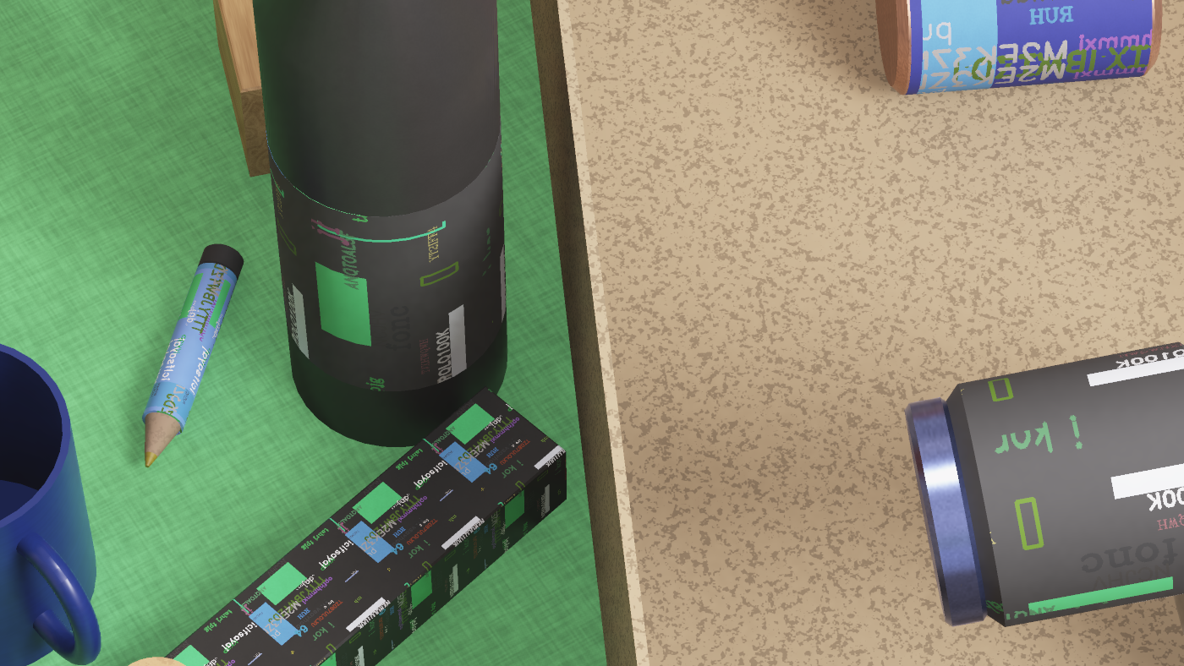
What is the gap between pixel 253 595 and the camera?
159.3 cm

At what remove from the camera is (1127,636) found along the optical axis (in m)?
1.620

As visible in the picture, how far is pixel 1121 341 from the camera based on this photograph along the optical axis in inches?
66.93

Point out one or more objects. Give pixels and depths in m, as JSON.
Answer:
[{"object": "marker", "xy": [190, 347], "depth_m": 1.682}]

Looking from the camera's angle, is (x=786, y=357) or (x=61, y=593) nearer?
(x=61, y=593)

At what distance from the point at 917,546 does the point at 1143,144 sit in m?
0.224

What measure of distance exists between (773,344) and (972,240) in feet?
0.323

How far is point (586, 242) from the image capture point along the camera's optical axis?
1522 millimetres

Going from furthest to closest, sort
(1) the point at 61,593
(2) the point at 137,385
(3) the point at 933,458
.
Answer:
(2) the point at 137,385, (1) the point at 61,593, (3) the point at 933,458

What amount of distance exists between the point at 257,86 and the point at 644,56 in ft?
0.585

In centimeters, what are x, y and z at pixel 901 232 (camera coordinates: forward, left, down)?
(173.1, -12.8, -4.1)

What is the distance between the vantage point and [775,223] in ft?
5.689

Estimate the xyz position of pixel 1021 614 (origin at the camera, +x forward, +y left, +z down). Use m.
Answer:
(1.449, -0.148, 0.098)

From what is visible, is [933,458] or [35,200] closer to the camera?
[933,458]

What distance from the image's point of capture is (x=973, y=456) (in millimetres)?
1431

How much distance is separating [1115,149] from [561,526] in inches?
11.66

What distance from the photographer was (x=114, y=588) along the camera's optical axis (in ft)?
5.370

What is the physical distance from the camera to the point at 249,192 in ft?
5.732
